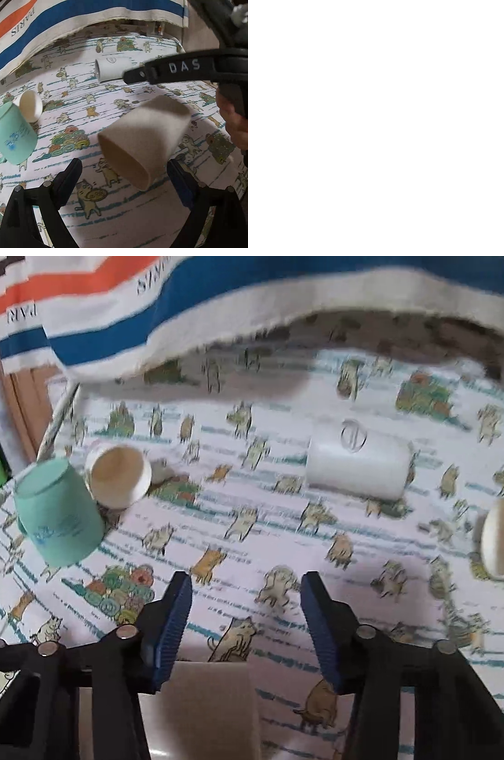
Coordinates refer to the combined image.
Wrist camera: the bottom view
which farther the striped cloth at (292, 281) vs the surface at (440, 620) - The striped cloth at (292, 281).
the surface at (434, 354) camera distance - 30 cm.
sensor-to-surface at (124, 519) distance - 30 cm.
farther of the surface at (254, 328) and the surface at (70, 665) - The surface at (254, 328).
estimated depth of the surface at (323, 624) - 9 cm.
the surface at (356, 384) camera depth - 31 cm.
